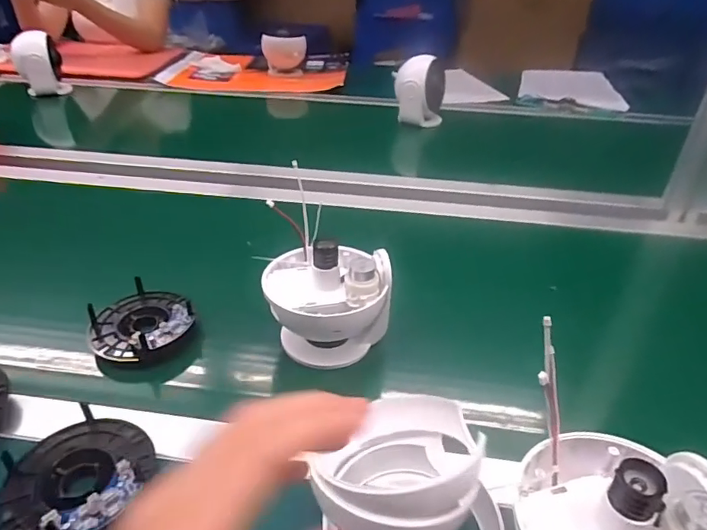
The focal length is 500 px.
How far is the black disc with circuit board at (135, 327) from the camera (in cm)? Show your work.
Edge pixels: (89, 321), (196, 321)
Actual size: about 10.9 cm
Size in pixels = 196 - 89 = 107 px
Distance = focal length * actual size / size in pixels = 500 * 10.9 / 107 = 50.9 cm
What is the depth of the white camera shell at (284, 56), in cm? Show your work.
Edge pixels: (261, 47), (307, 47)
Actual size: about 12.1 cm
Size in pixels = 307 - 261 = 46 px
Distance = focal length * actual size / size in pixels = 500 * 12.1 / 46 = 131.5 cm
